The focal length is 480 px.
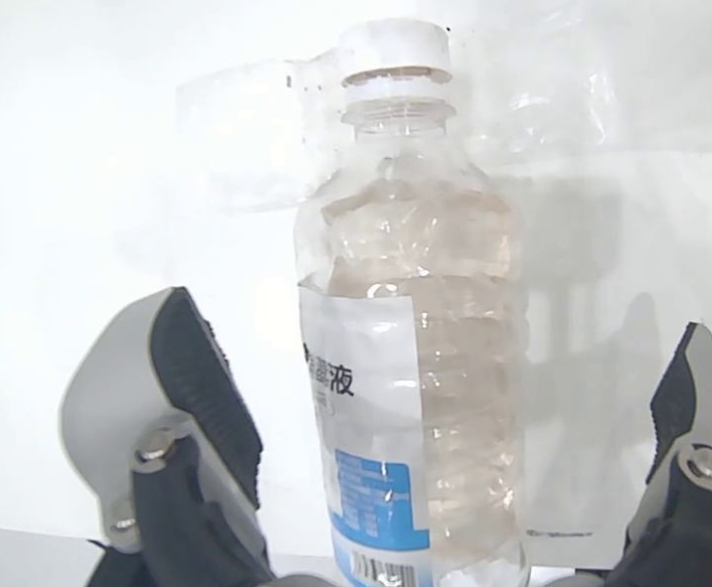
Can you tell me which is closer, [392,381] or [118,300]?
[392,381]

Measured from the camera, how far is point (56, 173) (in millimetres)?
194

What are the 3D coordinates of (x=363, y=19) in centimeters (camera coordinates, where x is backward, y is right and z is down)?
(-15.8, 0.2, -9.1)

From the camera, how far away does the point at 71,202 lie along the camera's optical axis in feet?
0.64

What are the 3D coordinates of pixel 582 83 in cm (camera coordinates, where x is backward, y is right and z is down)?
(-14.8, 7.4, -7.0)

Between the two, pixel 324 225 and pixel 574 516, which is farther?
pixel 574 516

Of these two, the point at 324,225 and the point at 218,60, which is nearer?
the point at 324,225

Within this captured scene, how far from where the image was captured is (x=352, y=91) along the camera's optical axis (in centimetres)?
12.6

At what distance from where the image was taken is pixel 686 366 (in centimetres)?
9.9

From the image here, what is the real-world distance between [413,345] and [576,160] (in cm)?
9.3

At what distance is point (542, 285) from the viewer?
0.17 metres

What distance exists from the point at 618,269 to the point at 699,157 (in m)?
0.05

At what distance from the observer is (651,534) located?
6.6 centimetres

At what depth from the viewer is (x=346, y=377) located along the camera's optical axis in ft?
0.40

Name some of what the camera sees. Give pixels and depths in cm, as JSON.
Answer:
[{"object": "bottle", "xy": [409, 293], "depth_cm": 11.4}]

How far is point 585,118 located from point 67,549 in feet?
4.09

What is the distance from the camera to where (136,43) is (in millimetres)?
176

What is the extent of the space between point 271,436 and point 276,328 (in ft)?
0.15
